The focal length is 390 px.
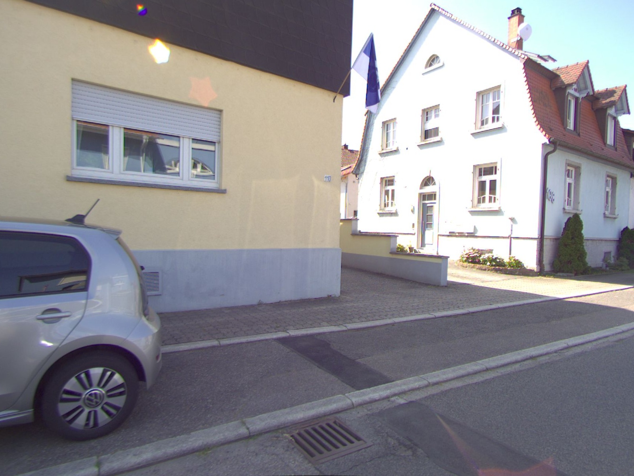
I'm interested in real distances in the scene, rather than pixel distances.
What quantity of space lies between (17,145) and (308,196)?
185 inches

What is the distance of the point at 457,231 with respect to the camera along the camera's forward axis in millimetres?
16355

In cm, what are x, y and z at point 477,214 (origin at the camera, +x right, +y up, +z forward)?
(645, 91, 1565)

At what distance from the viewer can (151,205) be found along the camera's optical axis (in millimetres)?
6153

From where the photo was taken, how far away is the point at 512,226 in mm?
14419

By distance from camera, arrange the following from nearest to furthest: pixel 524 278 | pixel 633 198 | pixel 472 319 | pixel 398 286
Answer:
pixel 472 319 → pixel 398 286 → pixel 524 278 → pixel 633 198

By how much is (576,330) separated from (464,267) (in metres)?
7.91

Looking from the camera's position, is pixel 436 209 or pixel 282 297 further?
pixel 436 209

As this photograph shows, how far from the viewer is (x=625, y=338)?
622cm

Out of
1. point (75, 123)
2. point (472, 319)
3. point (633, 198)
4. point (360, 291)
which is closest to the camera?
point (75, 123)

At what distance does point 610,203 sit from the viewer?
59.5 ft

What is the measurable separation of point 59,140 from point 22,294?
145 inches

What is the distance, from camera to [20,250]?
8.19 ft

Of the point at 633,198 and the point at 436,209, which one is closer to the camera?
the point at 436,209

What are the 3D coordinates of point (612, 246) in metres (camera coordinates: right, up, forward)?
(14.02, -0.41, 18.49)

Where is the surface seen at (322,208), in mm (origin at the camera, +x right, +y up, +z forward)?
(121, 601, 8117)

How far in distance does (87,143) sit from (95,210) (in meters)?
5.15

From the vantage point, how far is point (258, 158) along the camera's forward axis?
7188 millimetres

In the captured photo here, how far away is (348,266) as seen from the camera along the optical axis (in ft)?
44.2

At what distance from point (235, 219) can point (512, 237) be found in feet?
37.5

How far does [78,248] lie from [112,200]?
344 centimetres

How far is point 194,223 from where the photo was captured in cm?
657

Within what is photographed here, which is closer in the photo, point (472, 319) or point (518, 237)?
point (472, 319)
